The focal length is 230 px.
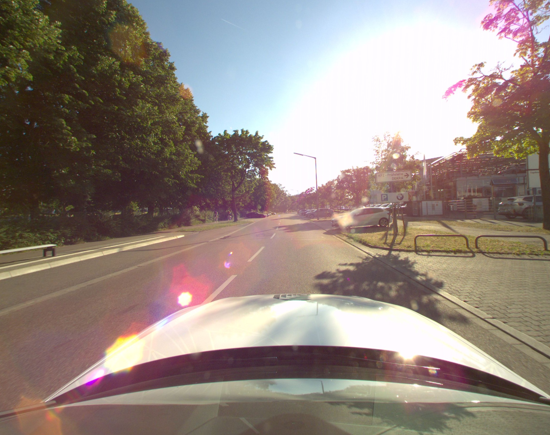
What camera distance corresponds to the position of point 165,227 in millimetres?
23009

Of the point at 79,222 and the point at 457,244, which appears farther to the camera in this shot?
the point at 79,222

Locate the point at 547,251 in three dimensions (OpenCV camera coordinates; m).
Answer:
(7.45, 0.92, 5.79)

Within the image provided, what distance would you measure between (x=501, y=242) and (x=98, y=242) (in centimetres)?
1928

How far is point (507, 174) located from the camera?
28.4 metres

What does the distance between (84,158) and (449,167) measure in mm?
51791

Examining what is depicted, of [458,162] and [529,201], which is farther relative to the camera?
[458,162]

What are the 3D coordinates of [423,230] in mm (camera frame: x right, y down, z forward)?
(8221, 718, 12118)

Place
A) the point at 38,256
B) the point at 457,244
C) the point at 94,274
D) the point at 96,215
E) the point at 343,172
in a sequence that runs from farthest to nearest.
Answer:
the point at 343,172 → the point at 96,215 → the point at 38,256 → the point at 457,244 → the point at 94,274

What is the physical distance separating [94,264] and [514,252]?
13151 mm

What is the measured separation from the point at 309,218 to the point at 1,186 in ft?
94.5

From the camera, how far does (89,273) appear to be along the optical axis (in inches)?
283

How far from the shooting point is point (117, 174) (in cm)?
1517

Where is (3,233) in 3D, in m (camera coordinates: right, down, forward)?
(-11.45, 0.66, 10.45)

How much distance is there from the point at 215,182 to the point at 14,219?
16230mm

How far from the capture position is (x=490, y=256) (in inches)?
236

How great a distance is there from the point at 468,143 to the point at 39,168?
23.2m

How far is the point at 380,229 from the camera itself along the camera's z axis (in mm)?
14354

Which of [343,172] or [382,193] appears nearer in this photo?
[382,193]

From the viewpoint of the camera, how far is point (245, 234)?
17234 millimetres

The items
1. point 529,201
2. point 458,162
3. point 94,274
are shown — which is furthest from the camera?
point 458,162

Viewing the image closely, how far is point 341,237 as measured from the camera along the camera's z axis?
11960 mm

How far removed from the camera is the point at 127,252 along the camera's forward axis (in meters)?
10.5
